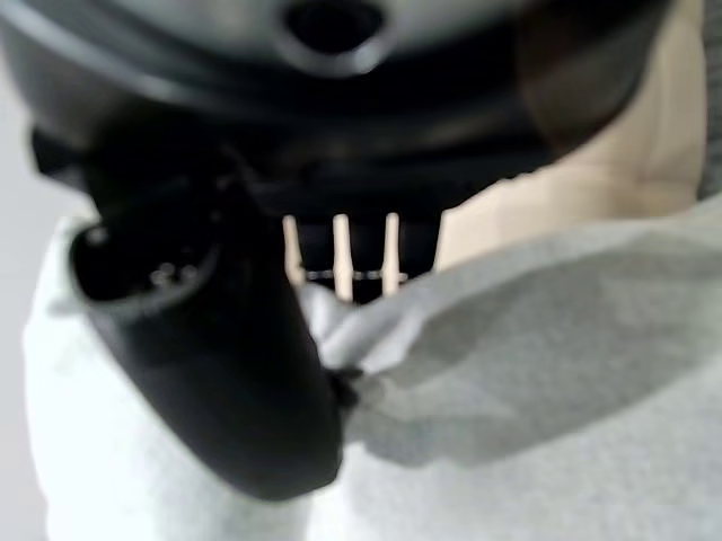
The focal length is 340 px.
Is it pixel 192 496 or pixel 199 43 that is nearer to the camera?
pixel 199 43

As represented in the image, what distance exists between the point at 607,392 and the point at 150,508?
0.516 ft

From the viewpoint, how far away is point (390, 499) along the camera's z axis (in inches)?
4.44

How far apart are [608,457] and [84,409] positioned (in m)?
0.190

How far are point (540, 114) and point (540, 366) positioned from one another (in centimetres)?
8.9

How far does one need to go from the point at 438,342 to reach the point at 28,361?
0.176m

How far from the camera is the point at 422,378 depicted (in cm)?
11.7

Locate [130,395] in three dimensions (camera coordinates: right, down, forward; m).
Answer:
(-0.087, 0.042, 0.129)

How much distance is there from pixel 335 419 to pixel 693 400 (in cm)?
11.6

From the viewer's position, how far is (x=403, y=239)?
124mm

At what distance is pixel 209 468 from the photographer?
2.82 inches

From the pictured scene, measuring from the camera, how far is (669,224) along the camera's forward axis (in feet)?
0.413

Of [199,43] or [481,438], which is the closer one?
[199,43]

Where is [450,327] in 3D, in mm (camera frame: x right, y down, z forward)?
(32, 16, 118)

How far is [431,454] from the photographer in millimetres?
114

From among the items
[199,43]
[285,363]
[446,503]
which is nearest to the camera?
[199,43]

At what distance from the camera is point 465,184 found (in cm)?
6.3

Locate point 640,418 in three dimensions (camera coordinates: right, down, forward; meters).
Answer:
(0.091, 0.044, 0.110)

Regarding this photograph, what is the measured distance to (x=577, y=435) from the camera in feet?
0.365

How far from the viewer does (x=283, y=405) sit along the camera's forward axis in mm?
65

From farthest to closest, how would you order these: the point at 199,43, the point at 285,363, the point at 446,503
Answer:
the point at 446,503 > the point at 285,363 > the point at 199,43

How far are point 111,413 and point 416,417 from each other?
0.115m

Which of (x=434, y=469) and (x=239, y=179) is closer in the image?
(x=239, y=179)
